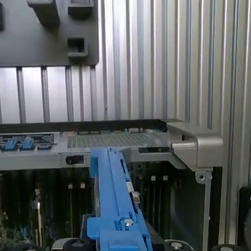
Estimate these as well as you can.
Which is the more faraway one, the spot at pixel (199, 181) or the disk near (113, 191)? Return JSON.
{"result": "spot at pixel (199, 181)"}

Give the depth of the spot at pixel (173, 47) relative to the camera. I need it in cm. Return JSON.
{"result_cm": 49.3}

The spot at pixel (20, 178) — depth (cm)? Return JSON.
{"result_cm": 45.2}

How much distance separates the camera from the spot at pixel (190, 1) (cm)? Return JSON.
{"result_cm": 49.2}

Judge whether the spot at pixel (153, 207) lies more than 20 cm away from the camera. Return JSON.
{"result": true}

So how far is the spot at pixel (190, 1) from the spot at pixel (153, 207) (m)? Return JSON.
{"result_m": 0.348}

